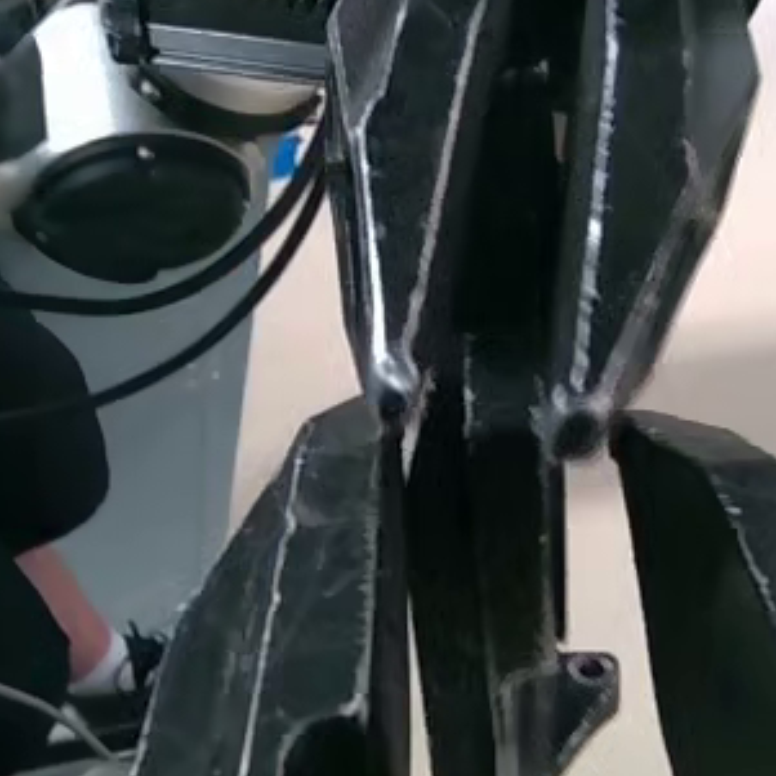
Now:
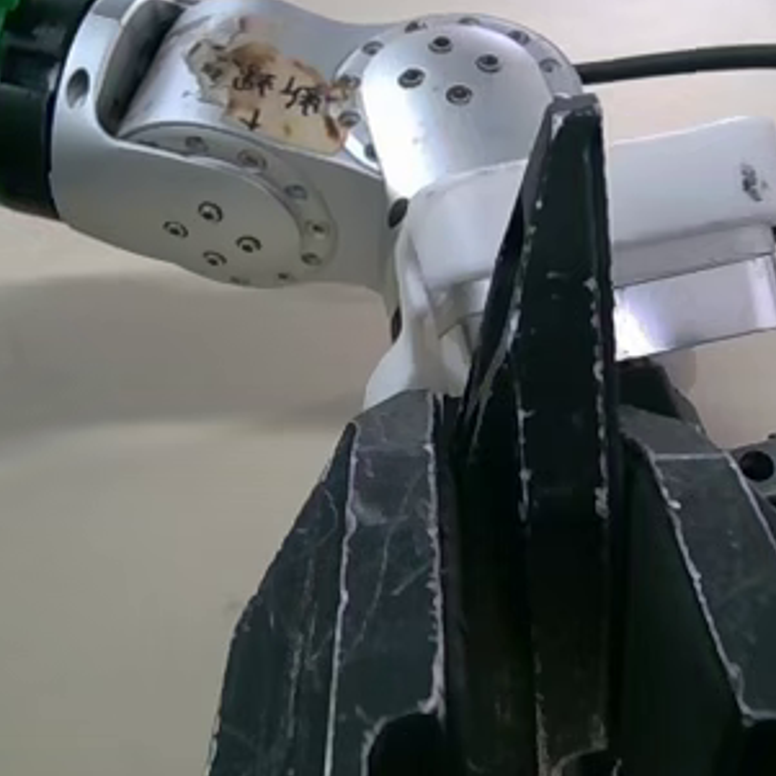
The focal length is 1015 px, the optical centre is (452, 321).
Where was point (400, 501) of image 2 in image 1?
on the gripper
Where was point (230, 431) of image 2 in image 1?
hidden
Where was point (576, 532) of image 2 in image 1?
on the gripper
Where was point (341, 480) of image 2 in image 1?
on the gripper
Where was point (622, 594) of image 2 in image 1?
on the gripper
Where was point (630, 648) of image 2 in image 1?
on the gripper
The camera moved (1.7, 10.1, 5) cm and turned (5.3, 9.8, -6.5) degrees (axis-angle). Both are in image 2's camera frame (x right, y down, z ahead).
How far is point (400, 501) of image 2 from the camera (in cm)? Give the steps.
Match in image 1: it moves with the camera, so can't triangulate
Depth ≈ 7.0 cm
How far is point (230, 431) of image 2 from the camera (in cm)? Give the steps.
Match in image 1: hidden, so can't triangulate
Depth ≈ 25.0 cm
